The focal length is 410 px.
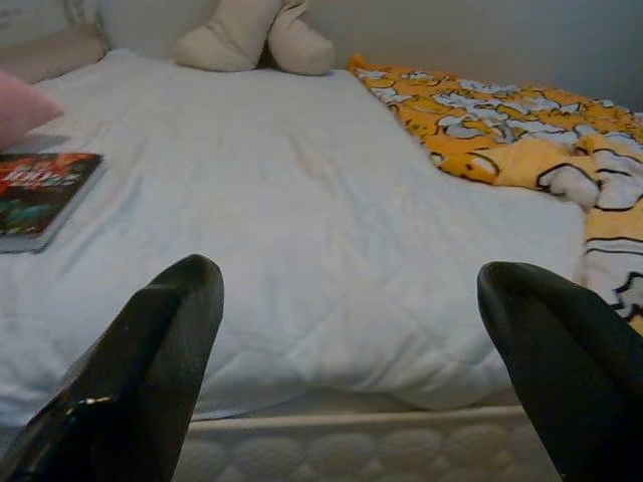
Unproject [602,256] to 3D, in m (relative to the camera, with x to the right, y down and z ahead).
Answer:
(0.312, 0.019, 0.451)

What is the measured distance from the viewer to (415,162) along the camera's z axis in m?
0.683

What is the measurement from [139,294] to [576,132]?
104.6cm

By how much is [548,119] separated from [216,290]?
1.129 metres

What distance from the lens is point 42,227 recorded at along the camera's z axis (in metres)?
0.394

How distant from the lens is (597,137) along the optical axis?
0.658m

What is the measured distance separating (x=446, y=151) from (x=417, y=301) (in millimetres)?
396

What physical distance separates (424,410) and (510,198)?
345 millimetres

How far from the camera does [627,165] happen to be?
60.2cm

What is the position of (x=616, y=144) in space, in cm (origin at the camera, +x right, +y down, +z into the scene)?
(46.7, -14.9, 64.2)

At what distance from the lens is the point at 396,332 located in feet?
1.223

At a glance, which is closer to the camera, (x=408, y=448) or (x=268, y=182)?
(x=408, y=448)

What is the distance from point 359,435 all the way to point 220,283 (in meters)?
0.336

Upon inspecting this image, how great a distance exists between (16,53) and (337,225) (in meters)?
0.907

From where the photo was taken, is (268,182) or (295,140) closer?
(268,182)

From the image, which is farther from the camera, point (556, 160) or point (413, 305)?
point (556, 160)

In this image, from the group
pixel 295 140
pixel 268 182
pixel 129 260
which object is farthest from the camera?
pixel 295 140

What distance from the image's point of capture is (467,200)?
0.571 metres

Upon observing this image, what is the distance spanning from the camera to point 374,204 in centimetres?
53.6

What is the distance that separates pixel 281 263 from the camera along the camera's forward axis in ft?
1.359

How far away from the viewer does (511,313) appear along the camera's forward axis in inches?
3.42

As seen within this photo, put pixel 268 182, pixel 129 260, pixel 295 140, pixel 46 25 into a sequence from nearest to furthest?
pixel 129 260
pixel 268 182
pixel 295 140
pixel 46 25

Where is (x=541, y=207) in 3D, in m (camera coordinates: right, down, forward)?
(0.306, -0.044, 0.564)
